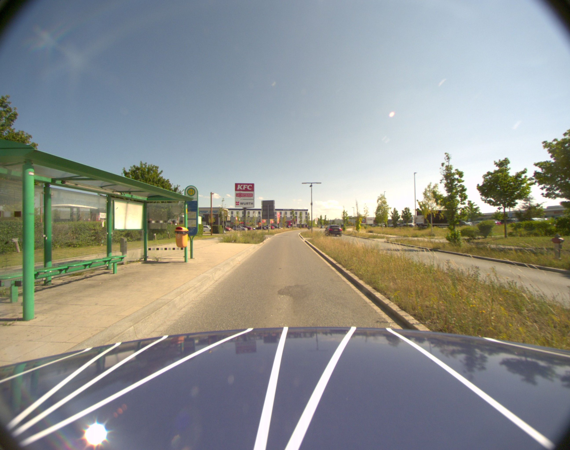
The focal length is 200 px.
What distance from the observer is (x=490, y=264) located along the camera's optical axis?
28.6 feet

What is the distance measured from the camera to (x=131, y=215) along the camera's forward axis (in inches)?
266

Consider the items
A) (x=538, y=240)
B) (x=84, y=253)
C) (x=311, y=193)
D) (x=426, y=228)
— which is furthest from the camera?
(x=426, y=228)

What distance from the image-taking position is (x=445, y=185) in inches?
500

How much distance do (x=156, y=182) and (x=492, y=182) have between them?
26.7 meters

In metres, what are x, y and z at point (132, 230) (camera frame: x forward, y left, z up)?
(6.78, 5.22, -0.11)

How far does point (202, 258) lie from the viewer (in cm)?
890

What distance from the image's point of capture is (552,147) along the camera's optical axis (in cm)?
1204

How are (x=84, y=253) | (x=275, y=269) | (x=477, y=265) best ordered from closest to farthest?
(x=275, y=269) < (x=477, y=265) < (x=84, y=253)

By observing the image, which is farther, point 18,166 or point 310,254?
point 310,254

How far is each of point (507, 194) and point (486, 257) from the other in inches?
448

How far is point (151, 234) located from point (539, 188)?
27321mm

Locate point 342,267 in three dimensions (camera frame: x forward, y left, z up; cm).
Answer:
(649, -183, -130)

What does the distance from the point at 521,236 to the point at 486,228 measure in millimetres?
2156

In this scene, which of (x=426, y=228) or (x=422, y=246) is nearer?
(x=422, y=246)

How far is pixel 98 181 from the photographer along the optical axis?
3726mm

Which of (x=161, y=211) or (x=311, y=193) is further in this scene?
(x=311, y=193)

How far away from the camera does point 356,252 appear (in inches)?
346

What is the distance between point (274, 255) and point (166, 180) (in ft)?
44.3

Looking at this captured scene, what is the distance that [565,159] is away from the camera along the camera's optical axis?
1094 centimetres

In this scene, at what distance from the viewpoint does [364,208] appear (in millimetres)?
50847

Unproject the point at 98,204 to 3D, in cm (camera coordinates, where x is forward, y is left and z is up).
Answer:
(555, 522, 63)

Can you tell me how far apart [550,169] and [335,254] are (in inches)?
554
